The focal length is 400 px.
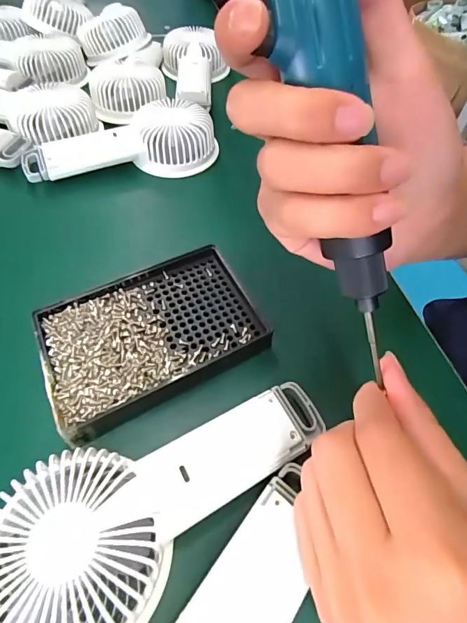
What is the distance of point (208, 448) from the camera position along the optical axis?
0.23 metres

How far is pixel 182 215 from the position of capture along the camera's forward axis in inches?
14.27

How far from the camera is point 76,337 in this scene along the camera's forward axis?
266 millimetres

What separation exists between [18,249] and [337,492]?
12.56 inches

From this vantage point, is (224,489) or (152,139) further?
(152,139)

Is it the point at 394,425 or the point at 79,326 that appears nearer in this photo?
the point at 394,425

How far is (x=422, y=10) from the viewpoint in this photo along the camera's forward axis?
1464 millimetres

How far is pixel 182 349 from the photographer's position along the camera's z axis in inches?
10.65

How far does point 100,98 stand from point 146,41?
0.13m

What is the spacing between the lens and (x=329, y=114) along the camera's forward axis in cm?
12.7

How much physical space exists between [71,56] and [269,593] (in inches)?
21.32

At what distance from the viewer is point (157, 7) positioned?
0.70 metres

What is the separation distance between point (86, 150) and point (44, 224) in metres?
0.08

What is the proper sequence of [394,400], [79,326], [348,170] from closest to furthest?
[348,170] → [394,400] → [79,326]

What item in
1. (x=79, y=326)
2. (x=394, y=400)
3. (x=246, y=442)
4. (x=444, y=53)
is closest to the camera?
(x=394, y=400)

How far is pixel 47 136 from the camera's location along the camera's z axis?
14.68 inches

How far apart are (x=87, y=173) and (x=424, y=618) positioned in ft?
1.24

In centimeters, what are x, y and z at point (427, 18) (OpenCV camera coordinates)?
(76.7, -115.5, 140.0)

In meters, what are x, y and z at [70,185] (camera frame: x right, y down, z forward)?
(-0.152, -0.117, 0.362)

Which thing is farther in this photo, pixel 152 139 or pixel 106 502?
pixel 152 139

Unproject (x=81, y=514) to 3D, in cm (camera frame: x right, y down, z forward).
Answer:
(-6.7, 8.9, 19.5)

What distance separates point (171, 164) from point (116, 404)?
0.774 feet

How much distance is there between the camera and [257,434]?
0.775ft
